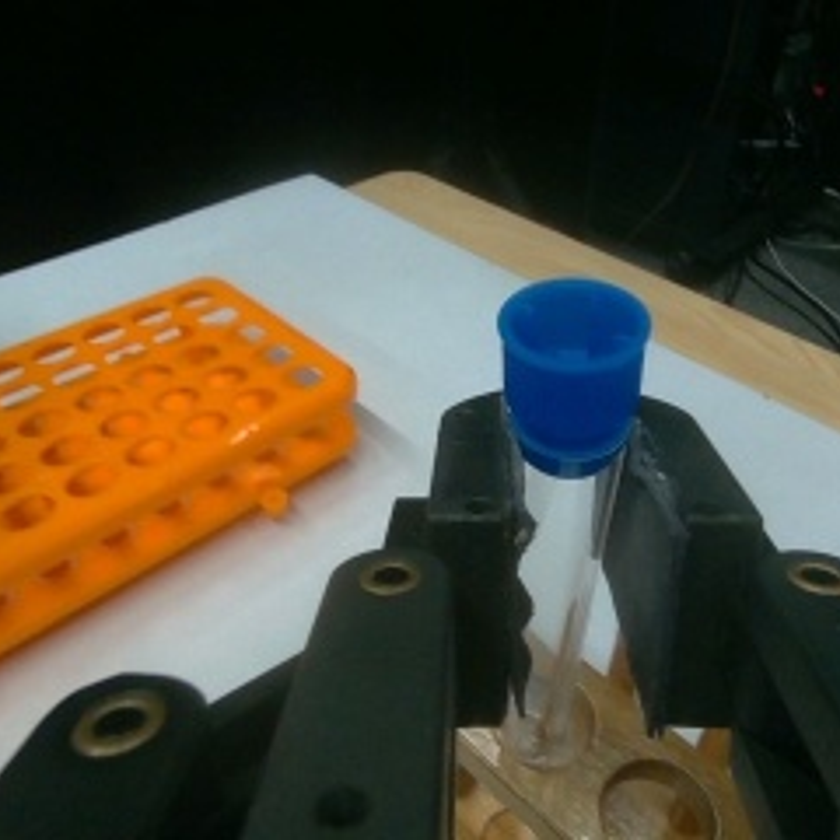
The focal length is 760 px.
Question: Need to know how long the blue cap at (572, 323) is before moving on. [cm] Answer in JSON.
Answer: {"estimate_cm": 2}

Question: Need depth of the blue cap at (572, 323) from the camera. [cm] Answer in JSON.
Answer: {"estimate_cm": 7}

